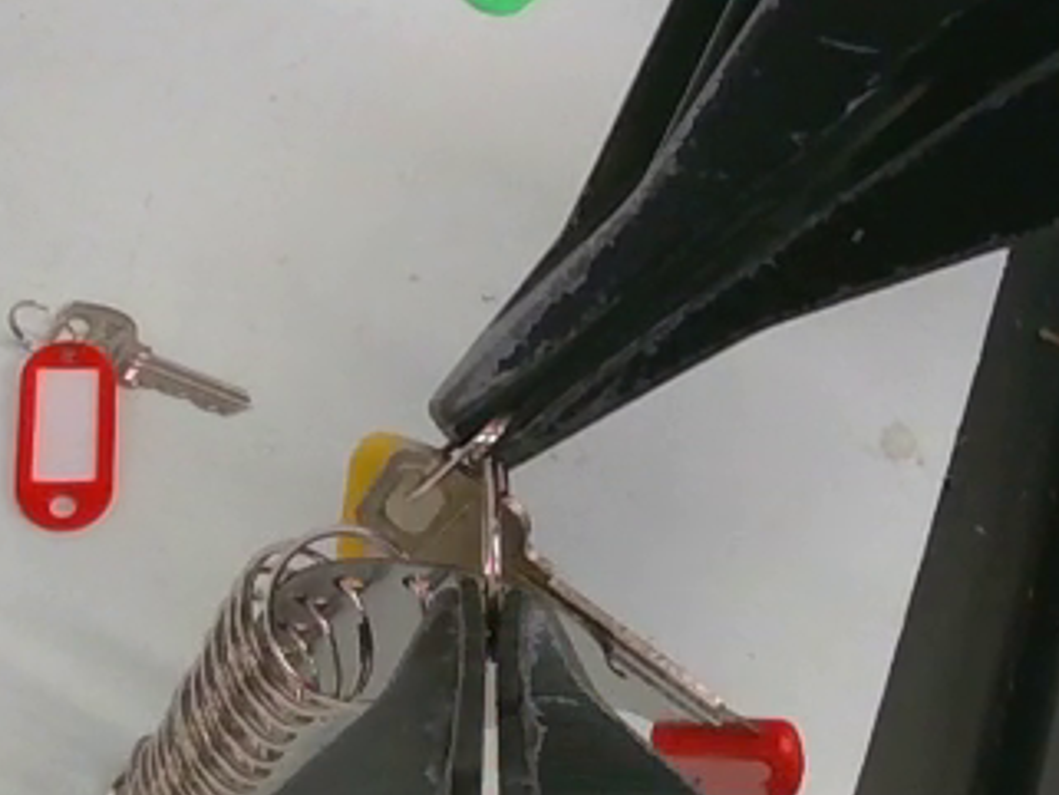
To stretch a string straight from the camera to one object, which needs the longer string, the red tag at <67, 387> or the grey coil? the red tag
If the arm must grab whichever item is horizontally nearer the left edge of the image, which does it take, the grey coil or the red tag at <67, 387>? the red tag
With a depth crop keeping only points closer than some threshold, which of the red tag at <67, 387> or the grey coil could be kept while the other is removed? the grey coil
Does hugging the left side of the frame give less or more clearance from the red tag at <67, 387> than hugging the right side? less
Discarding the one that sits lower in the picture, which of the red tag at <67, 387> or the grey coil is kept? the red tag
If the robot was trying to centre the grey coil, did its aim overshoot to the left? no
